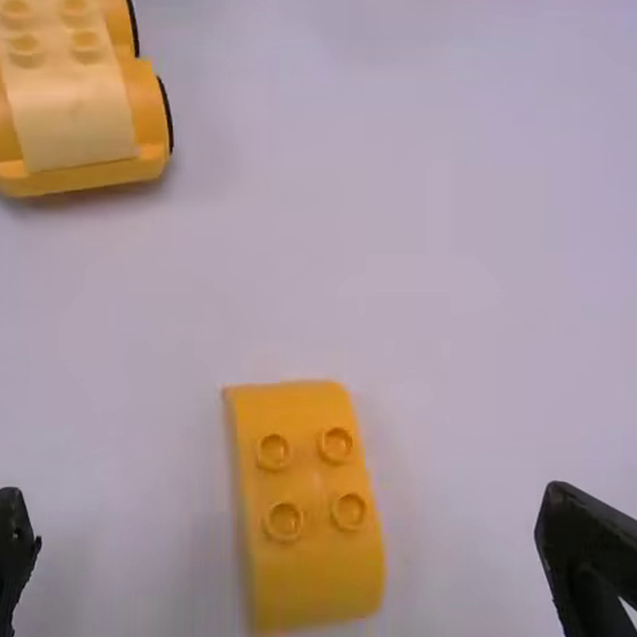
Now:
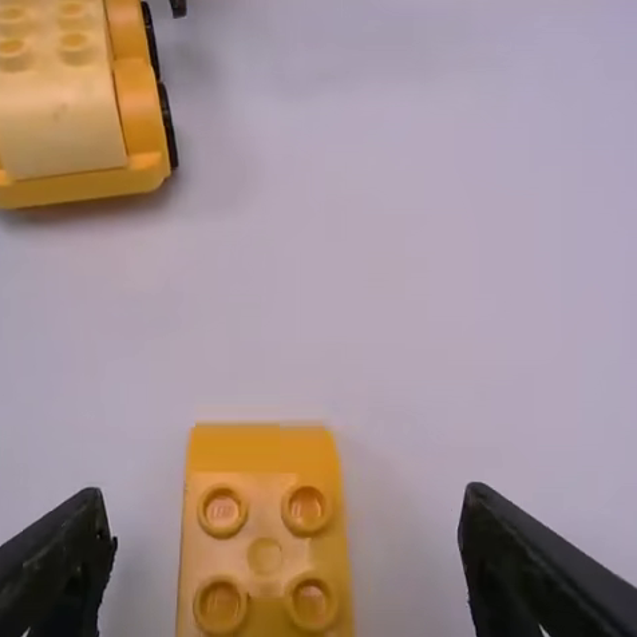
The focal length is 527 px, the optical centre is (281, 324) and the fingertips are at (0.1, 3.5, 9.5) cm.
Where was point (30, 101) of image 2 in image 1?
[49, 98]
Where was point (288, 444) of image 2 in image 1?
[314, 398]
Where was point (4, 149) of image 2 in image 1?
[27, 145]
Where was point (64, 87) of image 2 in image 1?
[80, 85]
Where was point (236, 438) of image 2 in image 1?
[271, 396]
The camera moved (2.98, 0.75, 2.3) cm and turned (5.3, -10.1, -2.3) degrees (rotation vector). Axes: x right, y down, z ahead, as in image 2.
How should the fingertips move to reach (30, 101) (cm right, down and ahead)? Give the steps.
Match in image 1: (49, 98)
Lens distortion: small
Without the rotation = (49, 98) rotated by (-5.3, 10.1, 2.3) degrees = (166, 158)
Disparity in x = 166 - 30 = 136 px
Pixels from centre = 166 - 281 = -115 px
Depth = (focal length × move right - pixels from centre × move ahead) / disparity = (527 × 2.98 - (-115) × 2.3) / 136 = (1570.46 - (-264.5)) / 136 = 1834.96 / 136 = 13.5 cm
Right of the camera = (x - centre x) × depth / focal length = (30 - 281) × 13.5 / 527 = -6.4 cm
Down from the camera = (y - centre y) × depth / focal length = (101 - 324) × 13.5 / 527 = -5.7 cm
Offset = (right, down, depth) - fingertips = (-6.4, -5.7, 13.5) - (0.1, 3.5, 9.5) = (-6.5, -9.2, 4.0) cm
Is that point where the fingertips would close? no
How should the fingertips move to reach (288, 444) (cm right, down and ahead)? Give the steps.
Match in image 1: (314, 398)
Lens distortion: small
Without the rotation = (314, 398) rotated by (-5.3, 10.1, 2.3) degrees = (407, 455)
Disparity in x = 407 - 288 = 119 px
Pixels from centre = 407 - 281 = 126 px
Depth = (focal length × move right - pixels from centre × move ahead) / disparity = (527 × 2.98 - 126 × 2.3) / 119 = (1570.46 - 289.8) / 119 = 1280.66 / 119 = 10.8 cm
Right of the camera = (x - centre x) × depth / focal length = (288 - 281) × 10.8 / 527 = 0.1 cm
Down from the camera = (y - centre y) × depth / focal length = (444 - 324) × 10.8 / 527 = 2.5 cm
Offset = (right, down, depth) - fingertips = (0.1, 2.5, 10.8) - (0.1, 3.5, 9.5) = (0.0, -1.0, 1.3) cm
Is that point where the fingertips would close? no
